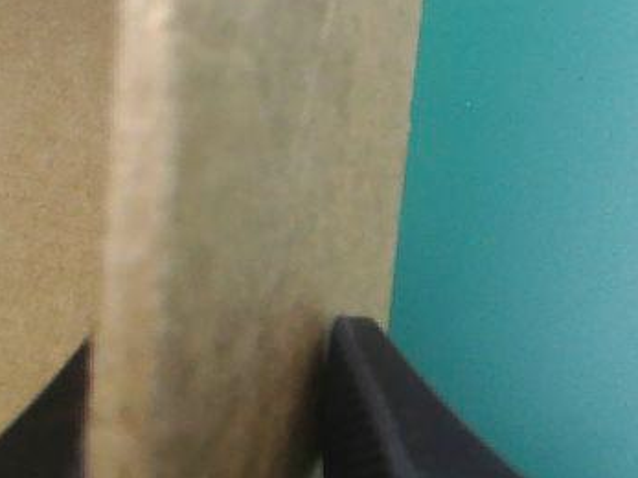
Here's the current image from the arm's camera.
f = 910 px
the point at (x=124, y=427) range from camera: 7 centimeters
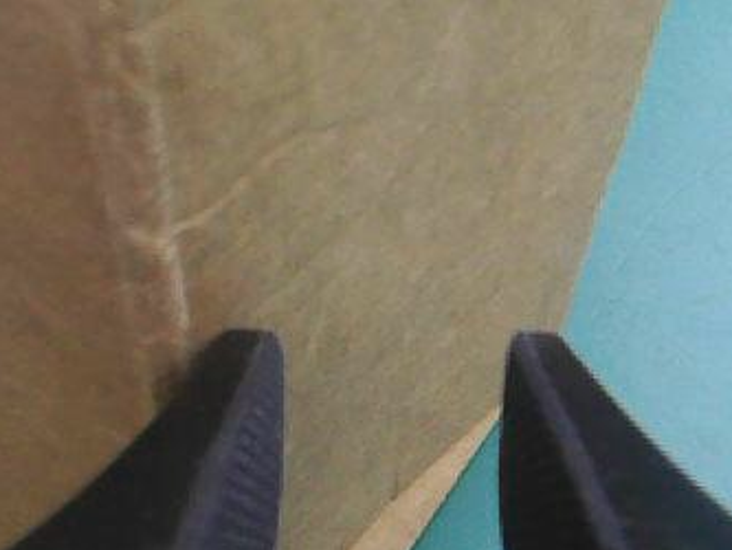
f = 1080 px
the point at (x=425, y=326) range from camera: 17 centimeters
